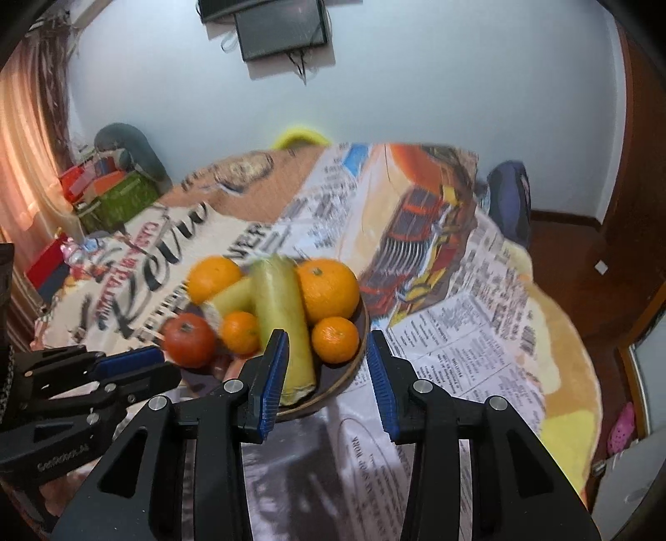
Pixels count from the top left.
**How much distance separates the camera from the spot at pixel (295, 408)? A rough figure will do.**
0.17 meters.

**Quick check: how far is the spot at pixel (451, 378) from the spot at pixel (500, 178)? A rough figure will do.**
1.22 meters.

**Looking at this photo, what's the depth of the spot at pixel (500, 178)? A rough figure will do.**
0.97 meters.

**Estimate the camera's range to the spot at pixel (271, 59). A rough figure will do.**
0.87 meters.

